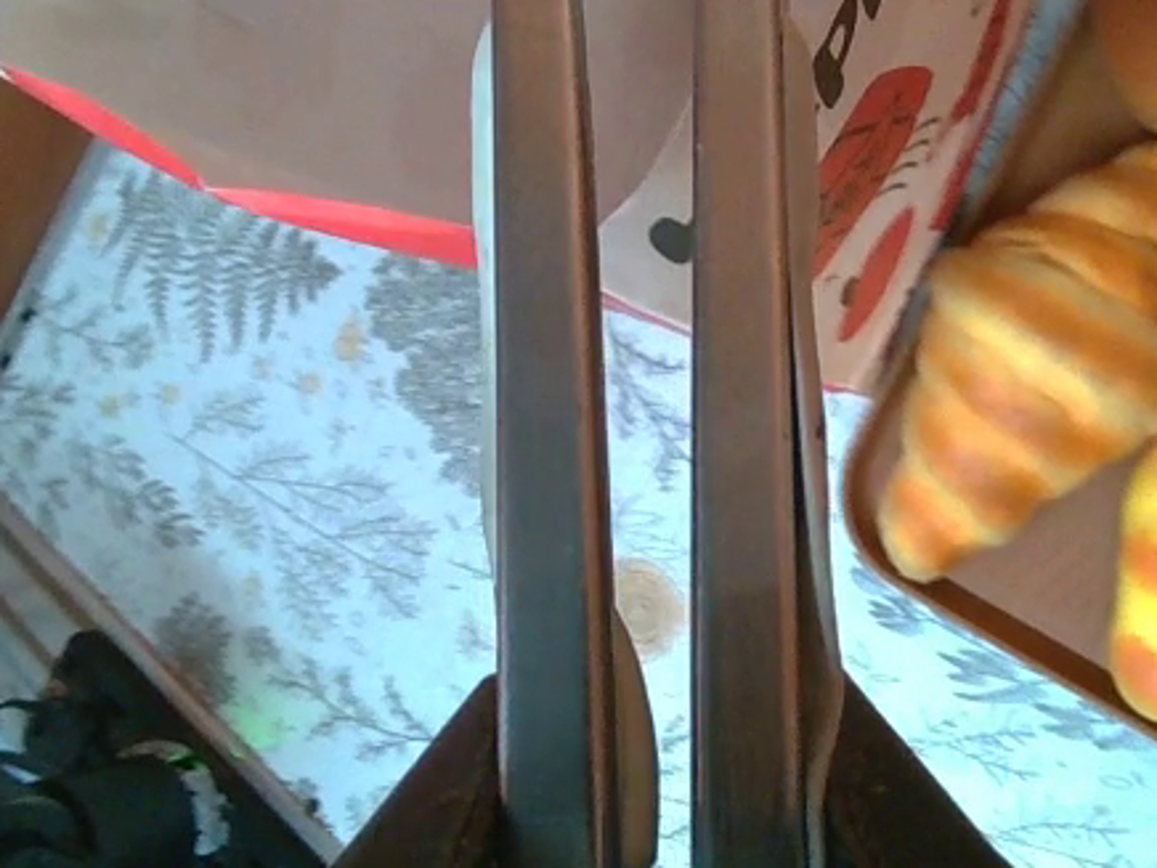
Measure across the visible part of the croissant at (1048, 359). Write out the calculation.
Actual span ~ 7.6 cm
Edge pixels: (968, 245), (1117, 458)
Span in the image = sqrt((1117 - 968)**2 + (458 - 245)**2) = 260 px
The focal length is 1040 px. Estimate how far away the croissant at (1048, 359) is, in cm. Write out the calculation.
Depth = focal length * actual span / span in the image = 1040 * 7.6 / 260 = 30.4 cm
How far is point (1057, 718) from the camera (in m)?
0.325
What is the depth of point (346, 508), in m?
0.451
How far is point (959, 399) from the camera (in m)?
0.306
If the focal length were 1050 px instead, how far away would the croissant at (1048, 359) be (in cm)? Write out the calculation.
Depth = focal length * actual span / span in the image = 1050 * 7.6 / 260 = 30.7 cm
